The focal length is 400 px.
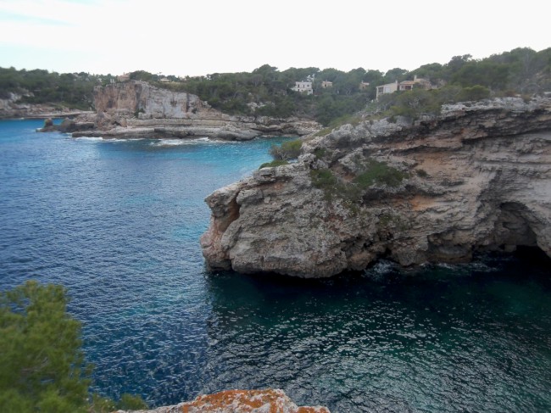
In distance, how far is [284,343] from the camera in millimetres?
23188

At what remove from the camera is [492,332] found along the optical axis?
23969 mm

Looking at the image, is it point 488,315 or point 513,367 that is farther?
point 488,315

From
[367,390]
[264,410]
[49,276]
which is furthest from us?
[49,276]

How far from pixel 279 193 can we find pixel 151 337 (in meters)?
14.3

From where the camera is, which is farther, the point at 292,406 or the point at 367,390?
the point at 367,390

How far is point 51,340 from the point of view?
9.92 m

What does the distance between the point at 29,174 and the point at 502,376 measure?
68917 mm

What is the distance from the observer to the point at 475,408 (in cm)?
1841

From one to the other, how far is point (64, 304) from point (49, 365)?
216 cm

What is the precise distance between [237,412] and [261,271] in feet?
70.6

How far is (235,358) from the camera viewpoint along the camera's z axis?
22000 millimetres

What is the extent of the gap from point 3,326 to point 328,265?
2366cm

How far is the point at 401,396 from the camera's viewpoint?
19188mm

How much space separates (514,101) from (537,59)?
19.7 meters

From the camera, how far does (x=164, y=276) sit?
104 feet

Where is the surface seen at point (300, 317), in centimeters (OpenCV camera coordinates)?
(160, 711, 2586)

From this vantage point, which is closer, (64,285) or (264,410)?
(264,410)

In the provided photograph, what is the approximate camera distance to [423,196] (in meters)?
33.6

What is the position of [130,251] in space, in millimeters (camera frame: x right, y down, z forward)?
(-12780, 3973, 35719)

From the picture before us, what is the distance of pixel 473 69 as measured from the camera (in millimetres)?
45219

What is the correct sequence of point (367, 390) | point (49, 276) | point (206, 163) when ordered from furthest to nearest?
point (206, 163) → point (49, 276) → point (367, 390)

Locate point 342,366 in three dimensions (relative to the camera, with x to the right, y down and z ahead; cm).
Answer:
(350, 842, 2122)
